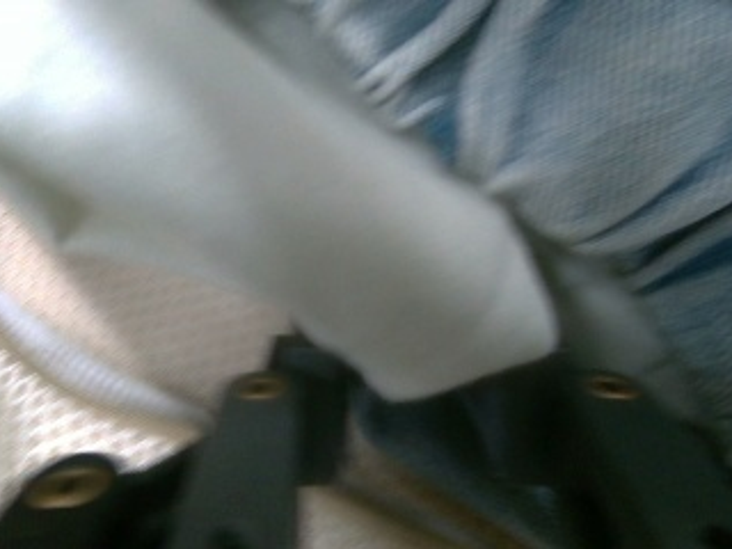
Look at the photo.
lens-to-pixel (x=369, y=367) distance (mm) = 91
camera depth of pixel (x=28, y=117) (mm) = 99
pixel (x=351, y=330) depth (mm) = 92
pixel (x=408, y=520) distance from viewpoint (mm) = 93
range to pixel (x=378, y=339) (mm) = 90
viewer distance to pixel (x=193, y=104) (mm) = 93
